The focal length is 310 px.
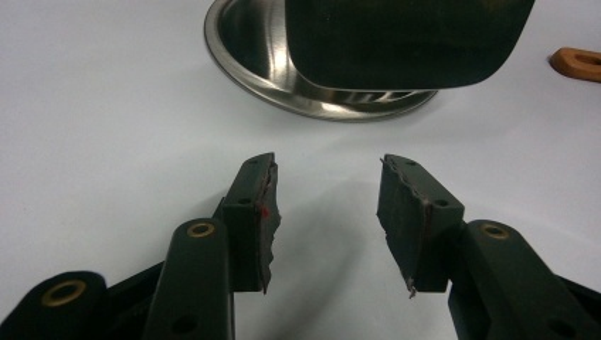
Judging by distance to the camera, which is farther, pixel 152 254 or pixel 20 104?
pixel 20 104

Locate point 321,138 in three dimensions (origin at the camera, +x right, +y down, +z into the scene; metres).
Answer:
(0.010, -0.015, 0.146)

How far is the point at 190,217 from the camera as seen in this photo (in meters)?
0.114

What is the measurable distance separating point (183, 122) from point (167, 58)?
0.157 ft

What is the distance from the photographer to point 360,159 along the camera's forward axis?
14.2 cm

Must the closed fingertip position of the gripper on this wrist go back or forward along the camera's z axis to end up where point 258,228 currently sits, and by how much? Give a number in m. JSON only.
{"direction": "back", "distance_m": 0.049}

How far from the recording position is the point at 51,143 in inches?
4.89

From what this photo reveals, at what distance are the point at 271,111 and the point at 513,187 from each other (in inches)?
4.79

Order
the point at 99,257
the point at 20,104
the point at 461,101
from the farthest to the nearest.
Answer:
the point at 461,101 → the point at 20,104 → the point at 99,257

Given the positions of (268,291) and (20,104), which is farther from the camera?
(20,104)

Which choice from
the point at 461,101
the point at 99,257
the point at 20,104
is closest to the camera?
the point at 99,257

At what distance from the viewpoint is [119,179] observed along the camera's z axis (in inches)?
4.69

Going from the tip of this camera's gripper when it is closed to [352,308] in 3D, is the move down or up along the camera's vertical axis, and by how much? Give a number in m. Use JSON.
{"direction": "down", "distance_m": 0.040}

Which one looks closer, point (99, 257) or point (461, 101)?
point (99, 257)

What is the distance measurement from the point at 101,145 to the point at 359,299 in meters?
0.119

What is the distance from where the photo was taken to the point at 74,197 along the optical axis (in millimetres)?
112

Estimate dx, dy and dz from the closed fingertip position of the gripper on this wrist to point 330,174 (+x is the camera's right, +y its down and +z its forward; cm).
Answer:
(0.3, -0.4, 2.2)

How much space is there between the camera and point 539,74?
0.206m

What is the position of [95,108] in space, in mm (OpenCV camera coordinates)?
(-92, -28, 138)

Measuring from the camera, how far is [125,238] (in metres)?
0.106

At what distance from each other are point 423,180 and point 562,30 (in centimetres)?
28.1

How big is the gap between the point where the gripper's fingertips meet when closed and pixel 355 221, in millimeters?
21

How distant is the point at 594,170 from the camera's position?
159 millimetres

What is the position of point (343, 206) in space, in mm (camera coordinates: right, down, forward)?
(18, 15, 127)

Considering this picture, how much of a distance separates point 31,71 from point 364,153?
0.536ft

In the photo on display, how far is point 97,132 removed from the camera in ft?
0.427

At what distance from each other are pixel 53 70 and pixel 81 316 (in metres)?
0.155
